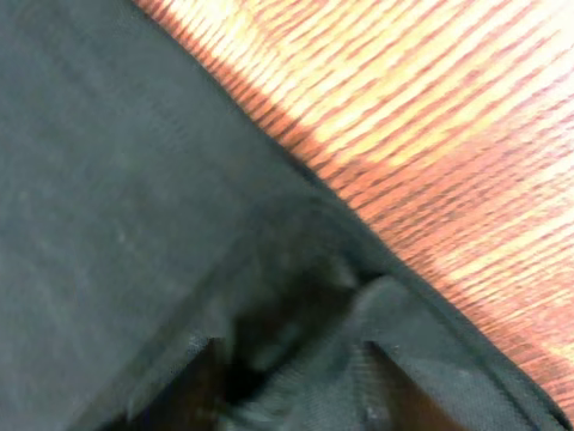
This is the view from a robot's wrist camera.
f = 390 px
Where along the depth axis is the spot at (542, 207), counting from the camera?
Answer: 9.0 cm.
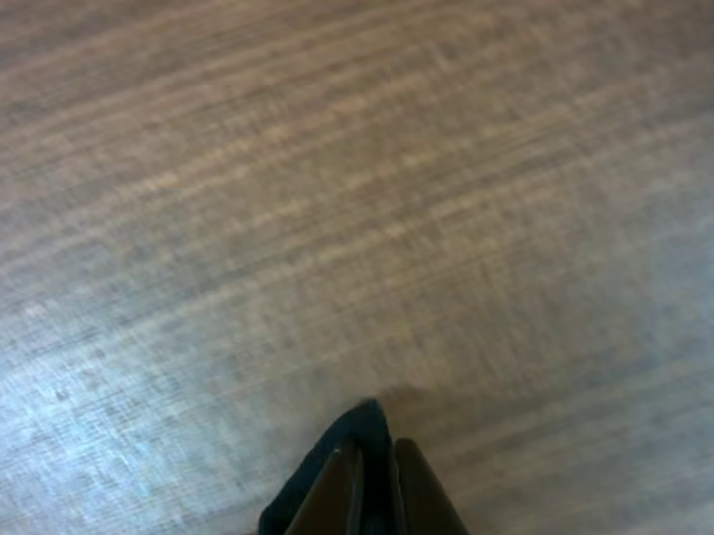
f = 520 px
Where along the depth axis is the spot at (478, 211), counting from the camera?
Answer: 10.1 cm.
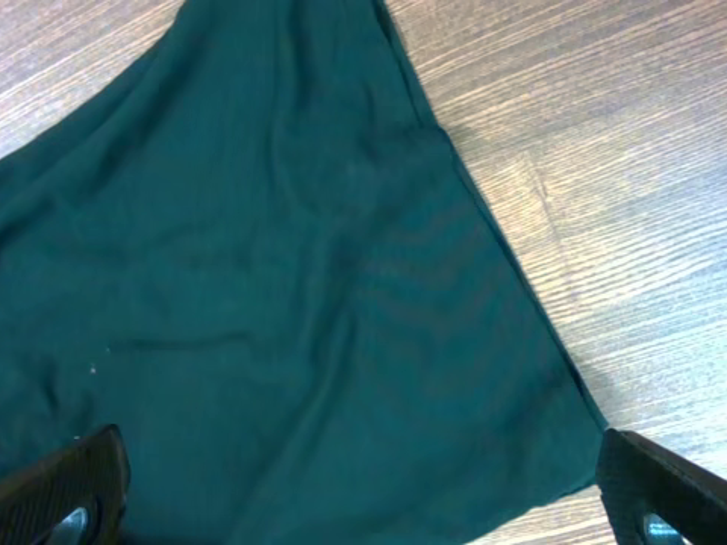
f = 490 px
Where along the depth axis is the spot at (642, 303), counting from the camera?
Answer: 27.7 cm.
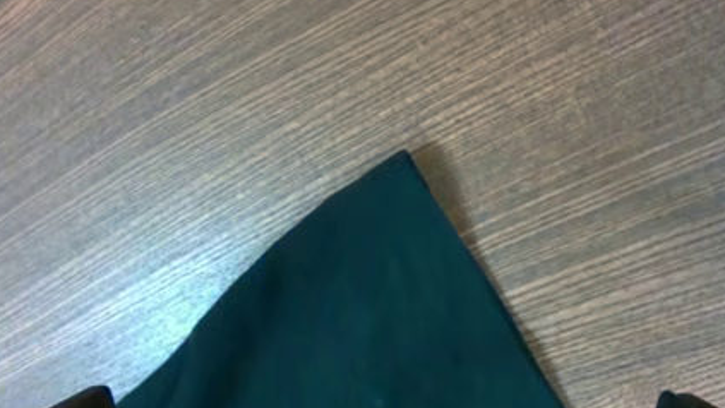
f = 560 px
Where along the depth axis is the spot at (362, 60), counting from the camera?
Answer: 22.1 cm.
